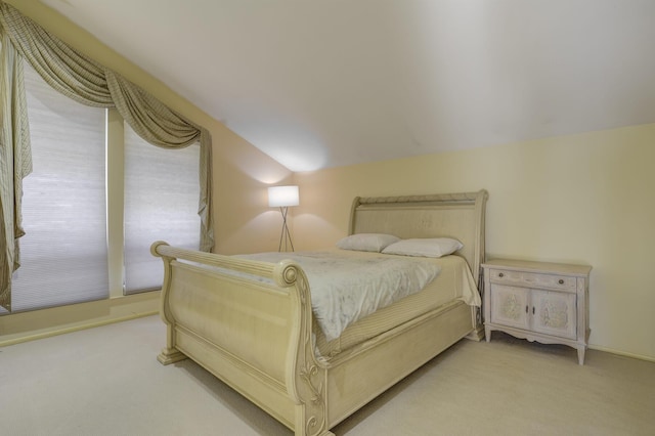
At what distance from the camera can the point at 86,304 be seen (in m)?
3.13

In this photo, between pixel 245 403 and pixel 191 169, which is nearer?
pixel 245 403

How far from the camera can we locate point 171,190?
3.67 meters

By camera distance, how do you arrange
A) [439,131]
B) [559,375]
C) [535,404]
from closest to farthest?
[535,404], [559,375], [439,131]

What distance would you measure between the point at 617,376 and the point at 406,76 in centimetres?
259

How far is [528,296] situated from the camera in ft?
8.17

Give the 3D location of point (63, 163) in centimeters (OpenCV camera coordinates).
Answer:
(-246, -51, 297)

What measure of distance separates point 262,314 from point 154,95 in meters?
3.13

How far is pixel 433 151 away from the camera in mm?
3430

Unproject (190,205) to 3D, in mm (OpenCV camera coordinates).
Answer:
(-1643, -154, 3830)

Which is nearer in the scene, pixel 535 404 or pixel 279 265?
pixel 279 265

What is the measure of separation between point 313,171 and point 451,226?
2.26 meters

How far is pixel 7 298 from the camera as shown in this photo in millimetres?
2604

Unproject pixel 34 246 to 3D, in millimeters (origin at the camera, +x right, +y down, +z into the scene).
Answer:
(-2582, 248, 2805)

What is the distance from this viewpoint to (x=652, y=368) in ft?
7.32

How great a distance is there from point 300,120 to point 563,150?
2.53m

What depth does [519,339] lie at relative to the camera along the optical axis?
2.80 m

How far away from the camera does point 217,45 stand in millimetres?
2881

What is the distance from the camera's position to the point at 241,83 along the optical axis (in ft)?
10.8

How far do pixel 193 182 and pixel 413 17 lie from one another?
2954 mm

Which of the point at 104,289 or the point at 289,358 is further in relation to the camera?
the point at 104,289

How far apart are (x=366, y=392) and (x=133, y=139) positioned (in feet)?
11.0

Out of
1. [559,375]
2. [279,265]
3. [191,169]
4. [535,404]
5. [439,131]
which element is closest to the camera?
[279,265]
